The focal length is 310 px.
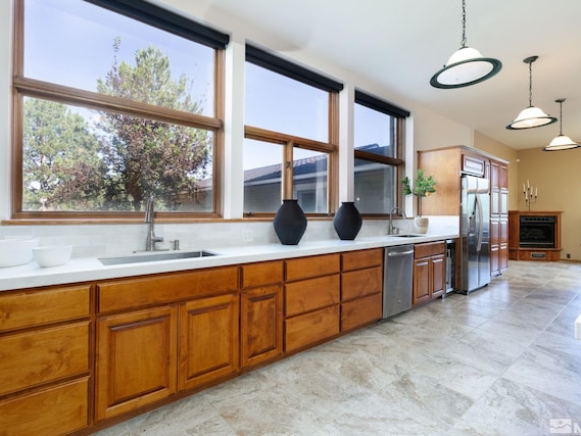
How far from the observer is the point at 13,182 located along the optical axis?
1.94m

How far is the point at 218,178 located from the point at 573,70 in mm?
4555

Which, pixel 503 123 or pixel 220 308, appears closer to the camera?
pixel 220 308

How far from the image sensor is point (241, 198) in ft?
9.44

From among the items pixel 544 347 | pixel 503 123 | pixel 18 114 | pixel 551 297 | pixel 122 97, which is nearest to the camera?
pixel 18 114

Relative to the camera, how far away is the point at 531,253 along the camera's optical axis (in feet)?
25.7

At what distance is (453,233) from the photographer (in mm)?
4556

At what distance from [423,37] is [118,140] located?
3.07m

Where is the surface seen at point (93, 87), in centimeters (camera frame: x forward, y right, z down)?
(225, -143, -95)

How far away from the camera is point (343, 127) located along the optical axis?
3868mm

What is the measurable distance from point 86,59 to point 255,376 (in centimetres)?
259

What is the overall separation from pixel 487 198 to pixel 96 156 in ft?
17.8

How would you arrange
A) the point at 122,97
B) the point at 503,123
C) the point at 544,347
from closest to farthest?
1. the point at 122,97
2. the point at 544,347
3. the point at 503,123

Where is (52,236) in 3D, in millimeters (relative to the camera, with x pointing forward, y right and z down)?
(1969, -1515, 117)

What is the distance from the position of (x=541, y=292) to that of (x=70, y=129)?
605 cm

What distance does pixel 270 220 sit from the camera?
3081 mm

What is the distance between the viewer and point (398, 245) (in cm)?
344

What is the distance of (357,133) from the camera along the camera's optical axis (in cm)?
422

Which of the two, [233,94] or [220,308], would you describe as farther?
[233,94]

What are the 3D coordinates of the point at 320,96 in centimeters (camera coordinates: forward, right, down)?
(386, 36, -149)

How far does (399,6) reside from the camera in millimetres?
2747

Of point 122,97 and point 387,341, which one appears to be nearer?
point 122,97

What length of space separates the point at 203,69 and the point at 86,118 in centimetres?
112
